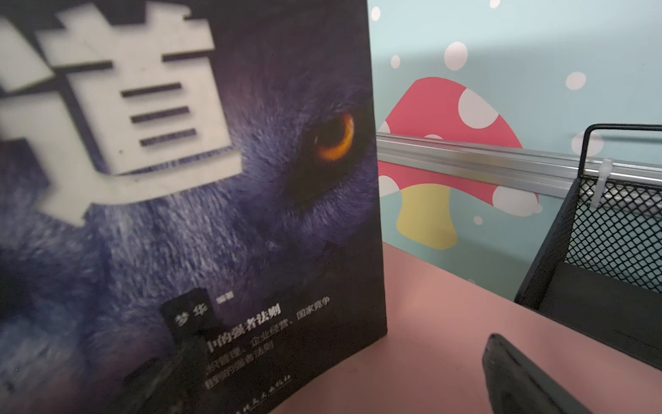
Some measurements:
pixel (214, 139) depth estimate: 8.5 centimetres
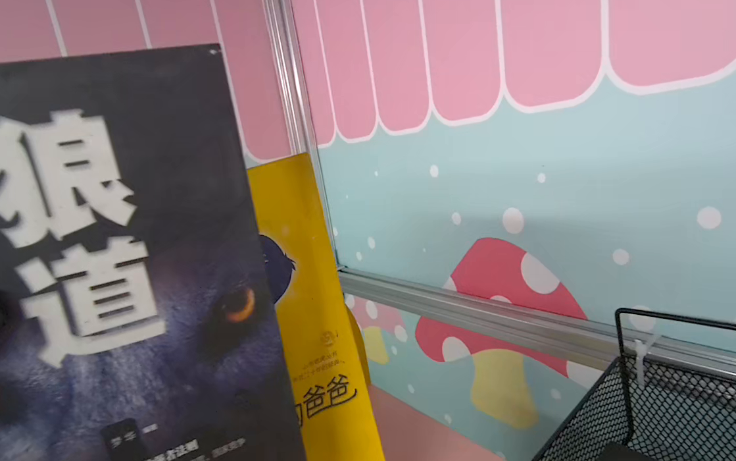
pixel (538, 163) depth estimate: 45.6 centimetres
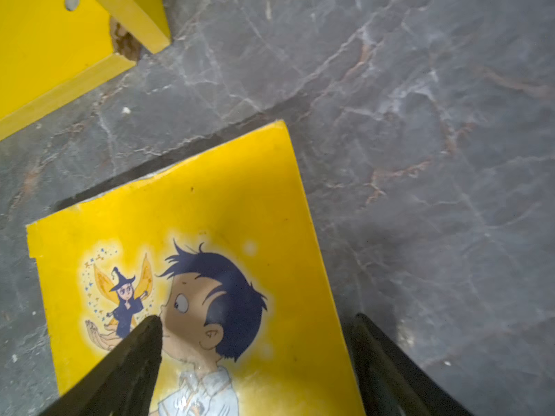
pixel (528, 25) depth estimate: 9.1 centimetres
